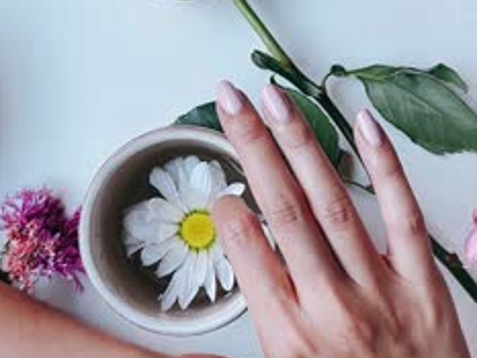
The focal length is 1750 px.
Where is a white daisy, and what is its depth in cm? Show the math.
Pixel: (183, 230)
Endpoints: (181, 158), (183, 309)
Span in pixels = sqrt((183 - 181)**2 + (309 - 158)**2) = 151 px
Actual span ~ 6.0 cm
Depth = focal length * actual span / span in pixels = 1750 * 6.0 / 151 = 69.5 cm
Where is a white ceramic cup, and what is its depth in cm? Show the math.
Pixel: (109, 236)
Endpoints: (144, 136), (150, 330)
Span in pixels = sqrt((150 - 144)**2 + (330 - 136)**2) = 194 px
Actual span ~ 7.4 cm
Depth = focal length * actual span / span in pixels = 1750 * 7.4 / 194 = 66.8 cm
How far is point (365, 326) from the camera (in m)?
0.640
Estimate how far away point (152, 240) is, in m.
0.695
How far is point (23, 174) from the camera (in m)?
0.725
